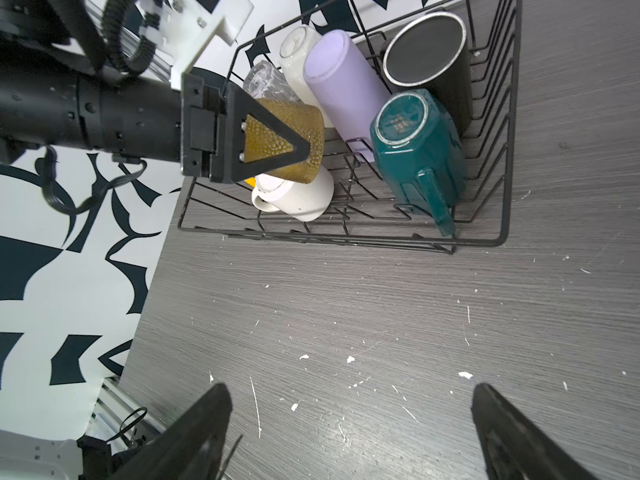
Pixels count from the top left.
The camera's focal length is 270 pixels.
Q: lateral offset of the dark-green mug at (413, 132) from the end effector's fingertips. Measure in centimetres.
4.5 right

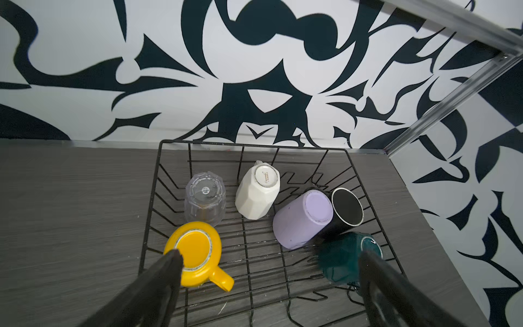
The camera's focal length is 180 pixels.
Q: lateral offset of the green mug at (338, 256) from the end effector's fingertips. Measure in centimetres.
13.7 right

